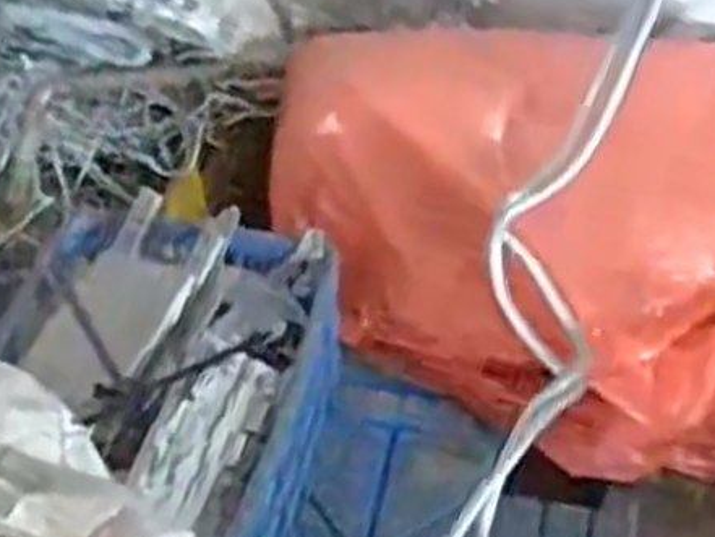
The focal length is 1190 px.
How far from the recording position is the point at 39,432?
1.20 m

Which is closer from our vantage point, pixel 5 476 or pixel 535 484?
pixel 5 476

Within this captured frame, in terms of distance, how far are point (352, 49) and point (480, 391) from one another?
18.83 inches

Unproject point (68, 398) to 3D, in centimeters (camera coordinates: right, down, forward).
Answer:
(-29.8, 13.5, 127.1)

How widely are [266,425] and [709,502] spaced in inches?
25.62

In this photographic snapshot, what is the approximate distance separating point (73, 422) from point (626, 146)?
0.79 m

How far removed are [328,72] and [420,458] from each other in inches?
20.29

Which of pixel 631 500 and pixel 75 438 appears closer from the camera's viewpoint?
pixel 75 438

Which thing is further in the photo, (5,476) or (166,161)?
(166,161)

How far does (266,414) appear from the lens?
1.31 meters

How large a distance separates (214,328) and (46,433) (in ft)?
0.87

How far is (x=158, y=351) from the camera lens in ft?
4.38

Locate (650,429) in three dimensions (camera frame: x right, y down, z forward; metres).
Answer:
(0.372, 0.204, 1.497)

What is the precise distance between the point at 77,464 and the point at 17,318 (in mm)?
275

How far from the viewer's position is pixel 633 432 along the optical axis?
1503 millimetres

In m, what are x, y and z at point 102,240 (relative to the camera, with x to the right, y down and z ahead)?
(-0.305, -0.033, 1.467)

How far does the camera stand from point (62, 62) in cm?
152.6

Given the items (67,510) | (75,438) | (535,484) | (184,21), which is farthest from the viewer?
(184,21)

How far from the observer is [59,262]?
1.47 m

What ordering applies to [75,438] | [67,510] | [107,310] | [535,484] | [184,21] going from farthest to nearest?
[184,21] → [535,484] → [107,310] → [75,438] → [67,510]

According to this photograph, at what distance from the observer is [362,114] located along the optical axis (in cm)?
156.2

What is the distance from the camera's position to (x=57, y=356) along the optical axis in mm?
1345

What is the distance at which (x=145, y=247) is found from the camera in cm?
144.7
